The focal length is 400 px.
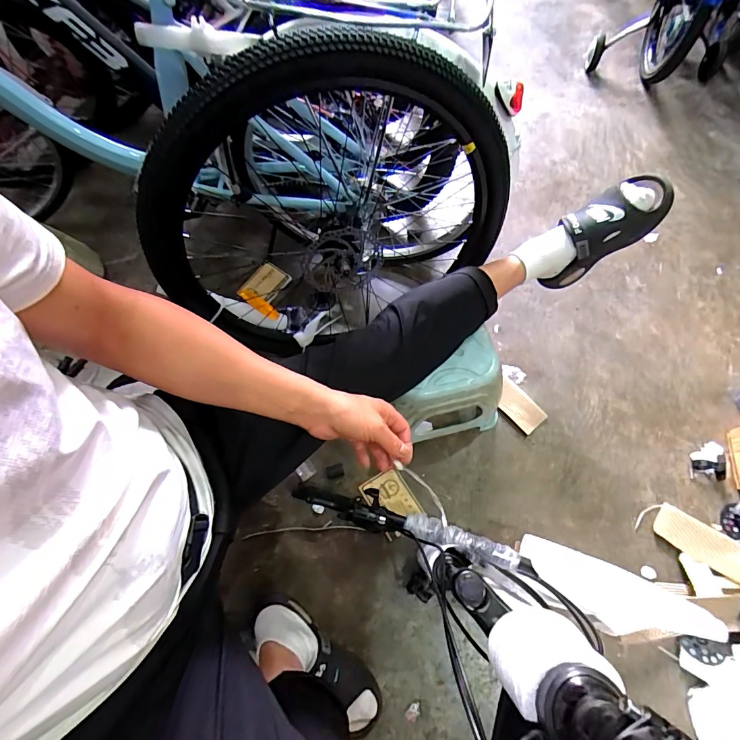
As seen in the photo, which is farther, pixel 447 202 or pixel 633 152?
pixel 633 152

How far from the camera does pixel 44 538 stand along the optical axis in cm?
25.7

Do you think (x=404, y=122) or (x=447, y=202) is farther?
(x=404, y=122)

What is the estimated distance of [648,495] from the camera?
853 mm

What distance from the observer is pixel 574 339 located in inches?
40.06

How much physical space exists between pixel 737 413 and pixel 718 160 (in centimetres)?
93.5

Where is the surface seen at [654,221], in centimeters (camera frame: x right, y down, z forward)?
(50.2, -26.2, 70.0)

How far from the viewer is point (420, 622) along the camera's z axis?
0.770 metres

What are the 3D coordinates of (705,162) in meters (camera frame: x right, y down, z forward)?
(1.104, -0.681, 1.303)

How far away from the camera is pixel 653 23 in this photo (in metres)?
1.467

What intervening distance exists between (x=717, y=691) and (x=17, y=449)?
106.4cm

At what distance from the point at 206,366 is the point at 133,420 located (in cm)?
8.7

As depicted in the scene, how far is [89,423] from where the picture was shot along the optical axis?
313mm

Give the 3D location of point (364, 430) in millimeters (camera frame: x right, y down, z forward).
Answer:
(-7, 72, 471)

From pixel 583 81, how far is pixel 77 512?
6.705ft

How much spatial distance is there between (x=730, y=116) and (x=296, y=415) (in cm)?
205.3

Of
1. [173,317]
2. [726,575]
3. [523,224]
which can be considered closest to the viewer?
[173,317]

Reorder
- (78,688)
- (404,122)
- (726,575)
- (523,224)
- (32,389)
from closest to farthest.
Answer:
(32,389) < (78,688) < (726,575) < (404,122) < (523,224)

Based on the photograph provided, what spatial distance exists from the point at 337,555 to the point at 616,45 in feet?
6.855

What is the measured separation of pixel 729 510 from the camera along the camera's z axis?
82.4cm

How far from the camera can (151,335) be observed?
0.403m

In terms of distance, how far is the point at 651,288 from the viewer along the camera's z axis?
1.097 m

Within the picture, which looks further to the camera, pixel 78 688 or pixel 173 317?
pixel 173 317
